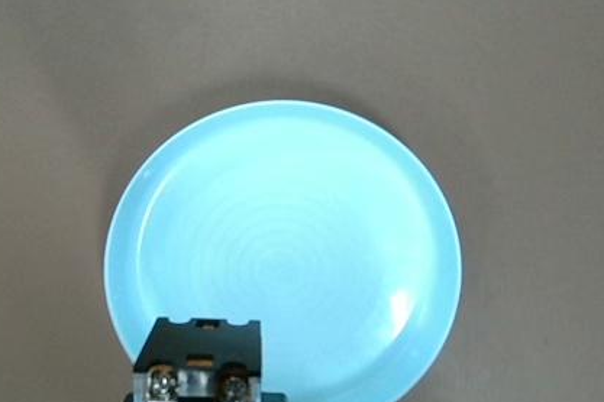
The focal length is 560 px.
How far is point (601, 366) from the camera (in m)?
0.319
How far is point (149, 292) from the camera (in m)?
0.314
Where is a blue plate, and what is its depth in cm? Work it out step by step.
Position in the image: (281, 213)
Edge pixels: (131, 182), (446, 334)
Size in pixels = √((446 − 131)² + (334 − 182)²) = 350 px
True size ≈ 18.5 cm
Depth = focal length × true size ÷ size in pixels = 560 × 18.5 ÷ 350 = 29.6 cm
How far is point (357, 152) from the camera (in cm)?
28.7
